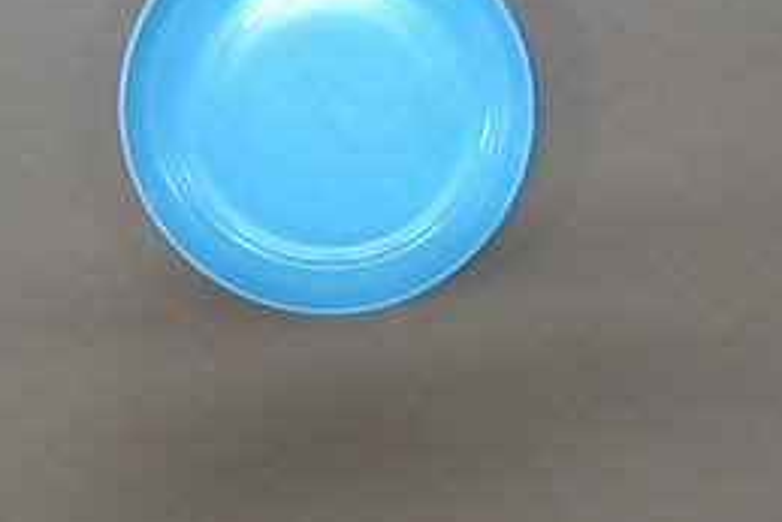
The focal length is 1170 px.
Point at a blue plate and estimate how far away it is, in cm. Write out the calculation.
Position in the image: (330, 104)
Endpoints: (119, 110), (535, 110)
Size in pixels = 535 - 119 = 416 px
True size ~ 19.8 cm
Depth = focal length * true size / size in pixels = 1170 * 19.8 / 416 = 55.7 cm
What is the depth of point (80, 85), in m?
0.579
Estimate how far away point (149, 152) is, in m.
0.566
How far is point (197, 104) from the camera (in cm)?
57.1
